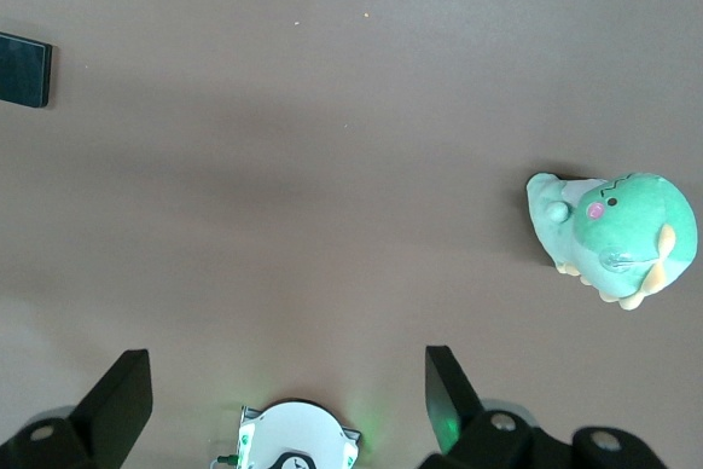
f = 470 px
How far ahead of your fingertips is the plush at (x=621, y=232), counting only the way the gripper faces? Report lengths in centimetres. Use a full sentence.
Moving straight along its axis, the tool tip reaches the level of the plush at (x=621, y=232) after 26.6 centimetres.

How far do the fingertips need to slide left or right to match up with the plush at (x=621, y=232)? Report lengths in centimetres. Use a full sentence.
With respect to the gripper tips, the lateral displacement of the plush at (x=621, y=232) is 29.6 centimetres to the right.

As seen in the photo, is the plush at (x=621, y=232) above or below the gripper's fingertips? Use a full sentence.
In the photo, the plush at (x=621, y=232) is above the gripper's fingertips.

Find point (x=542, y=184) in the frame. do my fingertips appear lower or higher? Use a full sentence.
In the frame, the fingertips appear lower than point (x=542, y=184).

